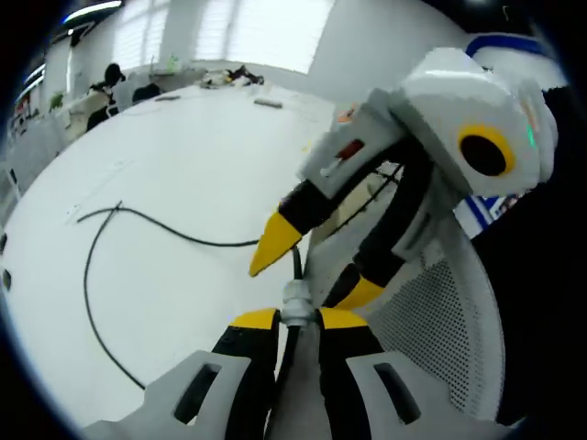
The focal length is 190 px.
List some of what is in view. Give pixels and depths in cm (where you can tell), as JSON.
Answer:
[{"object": "worktop", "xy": [183, 147], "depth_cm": 49.3}, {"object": "cable gland", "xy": [294, 300]}]

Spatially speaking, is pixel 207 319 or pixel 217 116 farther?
pixel 217 116

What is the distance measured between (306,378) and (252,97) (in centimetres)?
132.1

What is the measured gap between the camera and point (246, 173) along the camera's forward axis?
47.0 cm

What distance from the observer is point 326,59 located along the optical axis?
1473 mm

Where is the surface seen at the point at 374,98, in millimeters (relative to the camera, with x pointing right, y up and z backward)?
(39, 61, -77)

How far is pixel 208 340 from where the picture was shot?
8.33 inches

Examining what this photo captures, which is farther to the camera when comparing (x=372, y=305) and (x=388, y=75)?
(x=388, y=75)

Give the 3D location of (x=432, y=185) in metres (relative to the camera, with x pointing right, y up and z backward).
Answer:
(0.077, 0.020, -0.089)

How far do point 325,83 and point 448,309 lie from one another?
86.26 inches

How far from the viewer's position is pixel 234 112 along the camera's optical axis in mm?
770

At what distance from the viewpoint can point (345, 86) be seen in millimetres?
1654

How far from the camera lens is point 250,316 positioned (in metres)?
0.093

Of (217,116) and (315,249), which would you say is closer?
(315,249)

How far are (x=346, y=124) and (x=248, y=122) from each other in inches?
29.62

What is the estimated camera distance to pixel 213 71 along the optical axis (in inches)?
39.45

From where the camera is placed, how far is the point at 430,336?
0.452 feet

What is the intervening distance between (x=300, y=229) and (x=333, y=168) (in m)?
0.035
